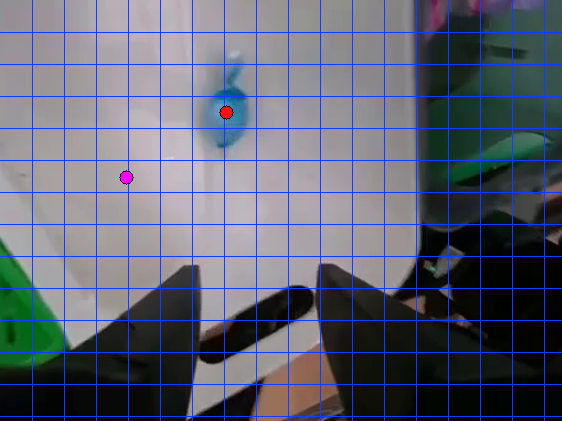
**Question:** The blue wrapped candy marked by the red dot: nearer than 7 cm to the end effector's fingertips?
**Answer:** No.

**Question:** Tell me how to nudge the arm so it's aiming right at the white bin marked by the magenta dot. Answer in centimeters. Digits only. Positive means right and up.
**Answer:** (-5.4, 0.7)

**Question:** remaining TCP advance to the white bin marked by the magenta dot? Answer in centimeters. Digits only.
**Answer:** 8.1

